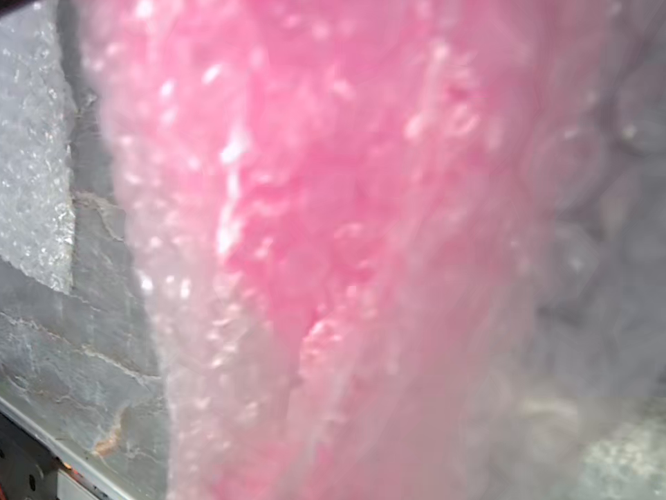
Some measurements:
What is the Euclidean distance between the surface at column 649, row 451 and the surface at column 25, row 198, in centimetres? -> 24.9 cm
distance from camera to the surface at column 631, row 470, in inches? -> 5.2 in
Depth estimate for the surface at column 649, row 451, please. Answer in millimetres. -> 129 mm
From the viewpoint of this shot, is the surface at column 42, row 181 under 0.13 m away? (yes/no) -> no
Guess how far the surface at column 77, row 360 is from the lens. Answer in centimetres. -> 21.5 cm
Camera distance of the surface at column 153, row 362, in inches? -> 7.6 in
